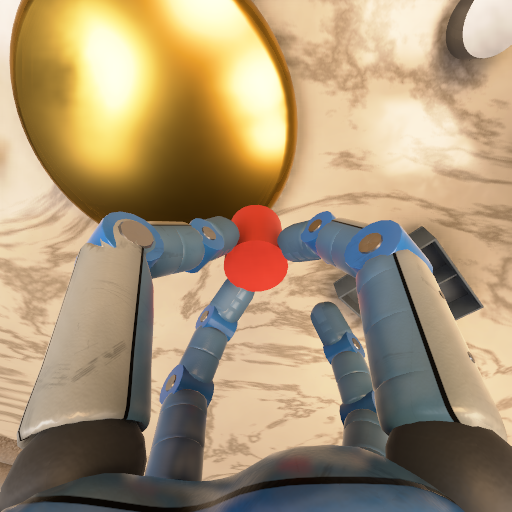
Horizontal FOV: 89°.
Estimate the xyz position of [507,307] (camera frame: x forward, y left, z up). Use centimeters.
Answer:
(39.1, -37.7, -7.7)

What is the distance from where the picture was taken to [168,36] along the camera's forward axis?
19.8cm

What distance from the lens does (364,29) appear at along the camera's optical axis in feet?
0.703

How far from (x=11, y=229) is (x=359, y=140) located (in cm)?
42.2

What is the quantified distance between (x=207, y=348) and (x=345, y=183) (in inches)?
9.39

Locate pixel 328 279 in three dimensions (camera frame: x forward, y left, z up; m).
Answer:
(0.364, -0.101, -0.033)

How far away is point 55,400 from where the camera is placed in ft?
0.133

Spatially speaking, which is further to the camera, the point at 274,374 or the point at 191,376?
the point at 274,374

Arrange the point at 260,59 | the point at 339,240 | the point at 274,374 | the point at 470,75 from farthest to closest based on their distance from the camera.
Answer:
the point at 274,374, the point at 470,75, the point at 260,59, the point at 339,240

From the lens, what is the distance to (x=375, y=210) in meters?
0.305

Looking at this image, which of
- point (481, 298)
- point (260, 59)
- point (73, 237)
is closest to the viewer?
point (260, 59)

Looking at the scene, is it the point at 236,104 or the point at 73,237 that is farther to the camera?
the point at 73,237

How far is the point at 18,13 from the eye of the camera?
7.71 inches

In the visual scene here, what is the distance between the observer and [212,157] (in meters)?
0.248

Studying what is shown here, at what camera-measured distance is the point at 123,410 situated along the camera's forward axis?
43mm

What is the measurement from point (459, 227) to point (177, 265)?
0.359 metres

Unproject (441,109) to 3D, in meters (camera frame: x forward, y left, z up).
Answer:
(0.246, -0.175, 0.138)

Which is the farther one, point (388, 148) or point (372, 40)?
point (388, 148)

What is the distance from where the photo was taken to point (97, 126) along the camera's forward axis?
0.768 ft

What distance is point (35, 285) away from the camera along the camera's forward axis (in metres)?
0.376

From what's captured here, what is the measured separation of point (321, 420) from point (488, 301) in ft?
1.394

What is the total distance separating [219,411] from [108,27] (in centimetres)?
64.7

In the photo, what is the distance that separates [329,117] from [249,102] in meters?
0.082
